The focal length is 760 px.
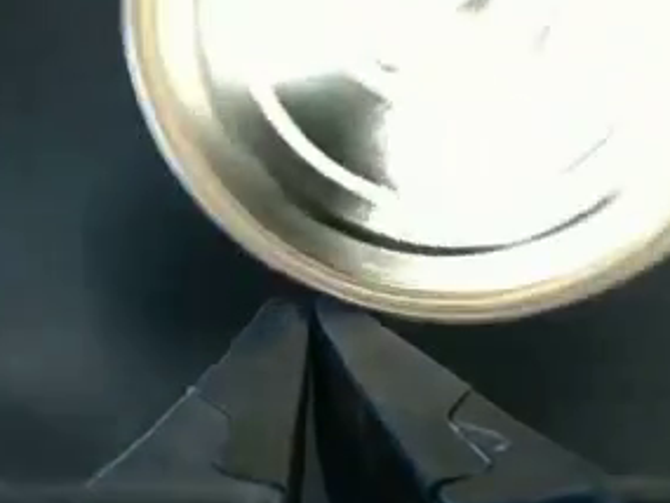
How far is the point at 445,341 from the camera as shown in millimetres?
144

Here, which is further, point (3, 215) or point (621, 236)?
point (3, 215)

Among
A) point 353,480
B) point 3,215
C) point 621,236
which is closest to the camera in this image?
point 353,480

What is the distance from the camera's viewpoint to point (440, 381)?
0.261 feet

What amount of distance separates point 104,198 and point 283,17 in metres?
0.055

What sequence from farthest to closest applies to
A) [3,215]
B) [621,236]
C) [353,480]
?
[3,215] → [621,236] → [353,480]

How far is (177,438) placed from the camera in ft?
0.214

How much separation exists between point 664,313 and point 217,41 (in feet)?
0.316

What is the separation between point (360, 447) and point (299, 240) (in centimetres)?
3.6

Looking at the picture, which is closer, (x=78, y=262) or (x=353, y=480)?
(x=353, y=480)

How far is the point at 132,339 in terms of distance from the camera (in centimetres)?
14.2

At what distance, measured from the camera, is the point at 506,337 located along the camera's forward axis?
145mm

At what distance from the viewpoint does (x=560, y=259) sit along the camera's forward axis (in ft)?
0.355

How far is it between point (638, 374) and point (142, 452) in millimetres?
112

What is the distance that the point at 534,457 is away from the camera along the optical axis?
0.065 metres

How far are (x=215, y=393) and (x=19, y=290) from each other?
0.271 feet

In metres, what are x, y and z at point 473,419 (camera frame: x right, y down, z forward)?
(0.012, 0.015, 0.071)

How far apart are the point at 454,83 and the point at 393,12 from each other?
0.043ft

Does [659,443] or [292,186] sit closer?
[292,186]

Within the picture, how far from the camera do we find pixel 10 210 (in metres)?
0.138

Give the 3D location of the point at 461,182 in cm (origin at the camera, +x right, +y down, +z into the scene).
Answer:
(1.7, -1.0, 11.0)

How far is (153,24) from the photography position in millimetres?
100

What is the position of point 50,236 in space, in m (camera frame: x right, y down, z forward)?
(-0.054, -0.003, 0.139)
